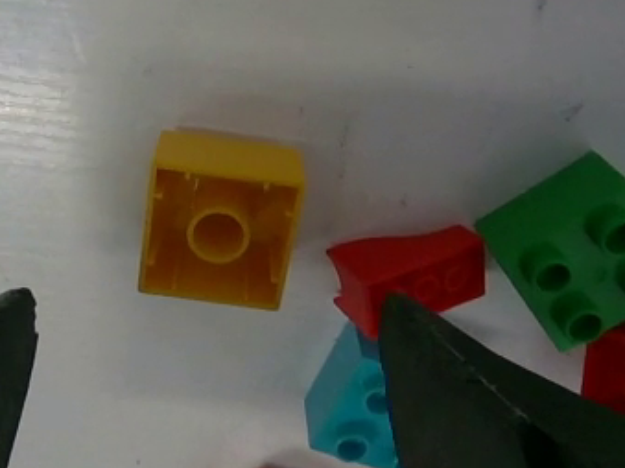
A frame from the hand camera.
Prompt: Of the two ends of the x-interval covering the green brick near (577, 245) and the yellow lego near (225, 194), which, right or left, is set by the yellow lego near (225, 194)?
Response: left

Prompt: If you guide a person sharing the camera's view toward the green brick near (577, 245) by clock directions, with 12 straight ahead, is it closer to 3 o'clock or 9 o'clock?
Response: 3 o'clock

